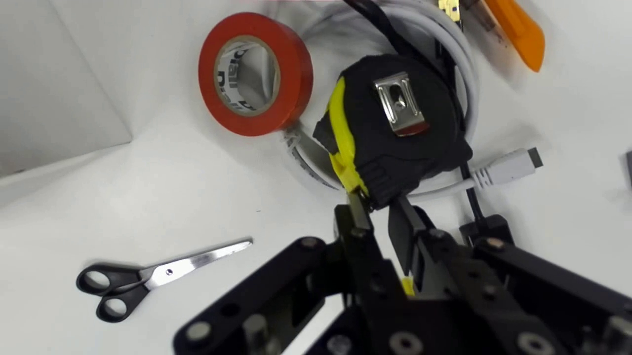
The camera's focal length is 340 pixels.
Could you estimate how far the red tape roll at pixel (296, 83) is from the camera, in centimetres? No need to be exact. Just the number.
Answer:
18
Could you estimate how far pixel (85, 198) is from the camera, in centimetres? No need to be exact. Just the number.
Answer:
25
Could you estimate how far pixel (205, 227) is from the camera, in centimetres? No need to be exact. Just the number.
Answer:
25
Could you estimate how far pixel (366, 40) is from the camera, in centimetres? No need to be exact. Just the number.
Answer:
20
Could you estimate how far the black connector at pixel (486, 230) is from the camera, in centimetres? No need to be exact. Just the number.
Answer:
22
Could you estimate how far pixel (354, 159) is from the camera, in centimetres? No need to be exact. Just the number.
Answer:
16
